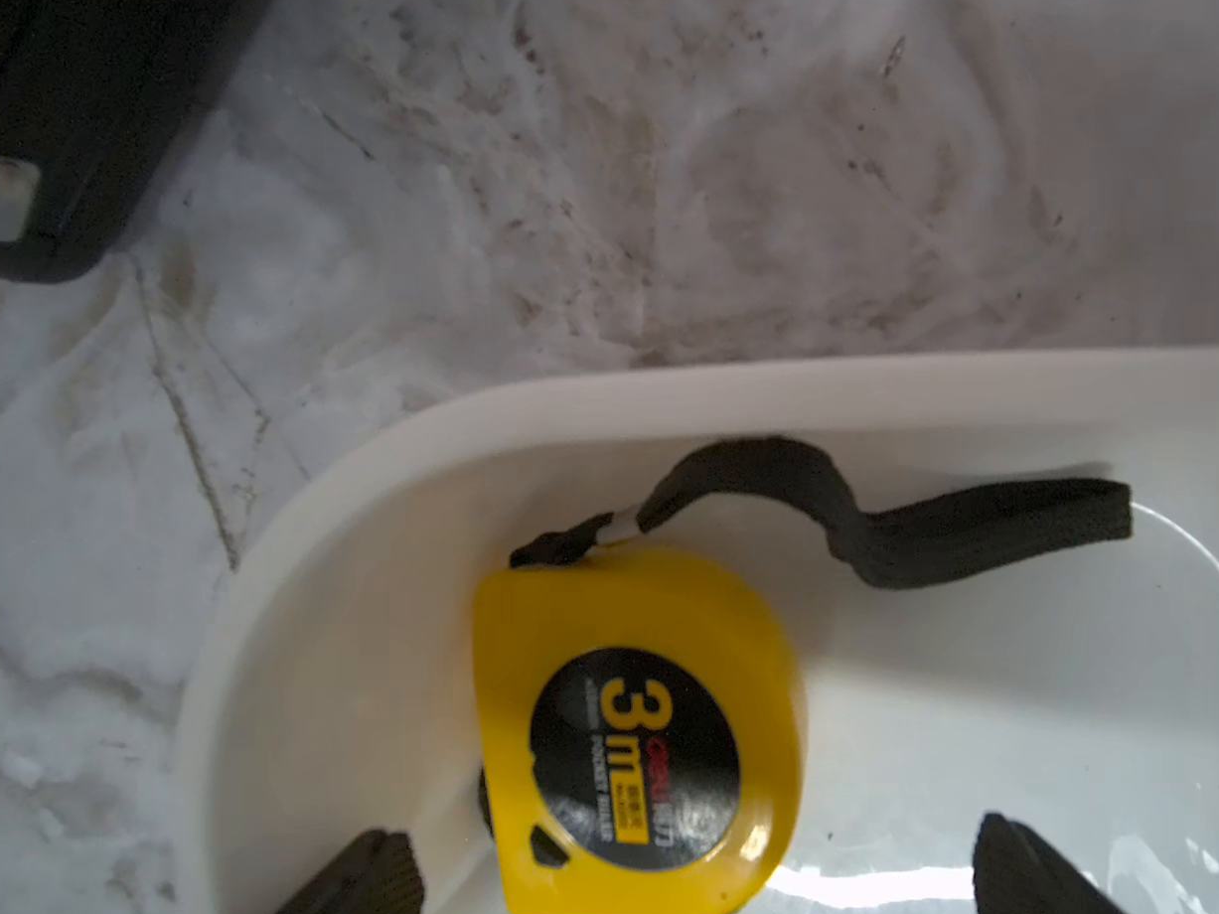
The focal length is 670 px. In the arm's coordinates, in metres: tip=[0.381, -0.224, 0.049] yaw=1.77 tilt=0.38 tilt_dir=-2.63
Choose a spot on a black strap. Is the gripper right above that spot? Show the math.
Black strap: at (976, 529)
Spot straight below the gripper: (703, 829)
Error right in the picture ≈ 0.043 m
Error up in the picture ≈ 0.041 m
Picture right, in the arm's axes = (cos(yaw), sin(yaw)) = (cos(1.77), sin(1.77)) = (-0.198, 0.980)
Picture up, in the arm's axes = (-sin(yaw), cos(yaw)) = (-0.980, -0.198)
Move = error right × picture right + error up × picture up = 0.043 × (-0.198, 0.980) + 0.041 × (-0.980, -0.198) = (-0.049, 0.034) m
New position = tip + move = (0.381, -0.224) + (-0.049, 0.034) = (0.332, -0.190) m
Length of the move = √((-0.049)² + 0.034²) = 0.060 m
Lined up (within 0.02 m)? 0.060 ≥ 0.02, so no
